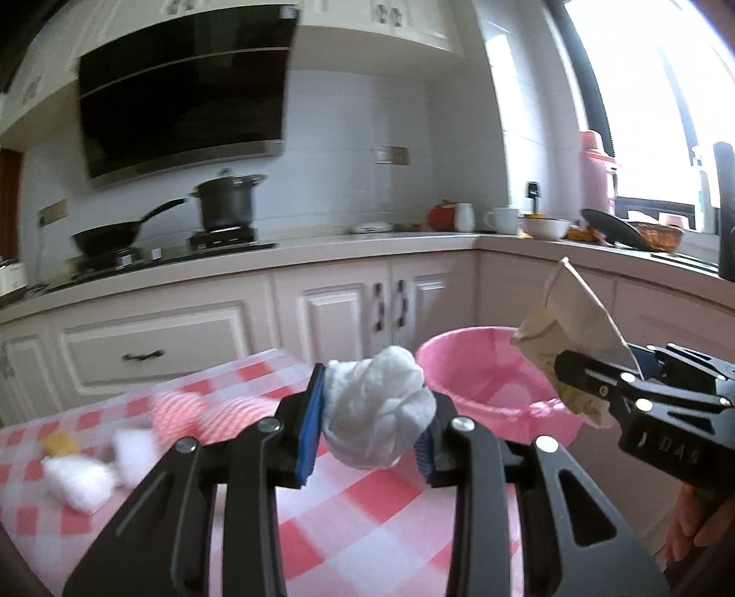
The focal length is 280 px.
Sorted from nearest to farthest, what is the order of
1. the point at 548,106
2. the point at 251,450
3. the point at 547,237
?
the point at 251,450 < the point at 547,237 < the point at 548,106

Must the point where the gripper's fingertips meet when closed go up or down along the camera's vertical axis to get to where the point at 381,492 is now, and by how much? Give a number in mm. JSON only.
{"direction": "down", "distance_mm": 149}

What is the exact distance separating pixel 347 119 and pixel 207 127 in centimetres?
62.4

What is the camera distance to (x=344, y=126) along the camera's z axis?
1111 millimetres

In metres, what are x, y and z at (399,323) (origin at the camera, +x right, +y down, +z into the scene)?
(0.089, 0.058, 0.771)

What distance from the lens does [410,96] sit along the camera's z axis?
3.823ft

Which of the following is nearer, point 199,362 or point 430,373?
point 430,373

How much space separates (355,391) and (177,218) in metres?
1.244

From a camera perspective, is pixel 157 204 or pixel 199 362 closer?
pixel 199 362

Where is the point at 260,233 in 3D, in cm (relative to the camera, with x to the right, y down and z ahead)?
(-44.7, -28.7, 110.7)

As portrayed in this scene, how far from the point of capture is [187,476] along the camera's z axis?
0.050m

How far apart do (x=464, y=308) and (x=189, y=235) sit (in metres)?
1.105

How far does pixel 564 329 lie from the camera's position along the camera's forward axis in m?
0.134

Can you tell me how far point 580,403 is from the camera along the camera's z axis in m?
0.119

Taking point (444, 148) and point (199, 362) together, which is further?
point (444, 148)

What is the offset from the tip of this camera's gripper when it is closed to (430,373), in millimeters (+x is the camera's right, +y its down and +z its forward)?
(93, 69, 266)

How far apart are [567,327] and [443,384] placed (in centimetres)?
32.2

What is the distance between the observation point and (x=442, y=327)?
0.828m

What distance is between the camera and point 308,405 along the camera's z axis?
0.086 meters

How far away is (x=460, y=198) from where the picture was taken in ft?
3.784

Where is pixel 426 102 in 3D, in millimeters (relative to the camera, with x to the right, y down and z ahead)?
(313, -1057, 1201)

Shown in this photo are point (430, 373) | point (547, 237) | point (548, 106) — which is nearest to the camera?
point (430, 373)

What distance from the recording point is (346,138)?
1.130m

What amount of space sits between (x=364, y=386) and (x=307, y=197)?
3.866ft

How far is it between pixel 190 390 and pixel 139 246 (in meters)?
0.936

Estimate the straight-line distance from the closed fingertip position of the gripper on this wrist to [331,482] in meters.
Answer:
0.189

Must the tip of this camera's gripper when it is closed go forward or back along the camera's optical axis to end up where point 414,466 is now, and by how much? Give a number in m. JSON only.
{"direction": "forward", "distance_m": 0.130}
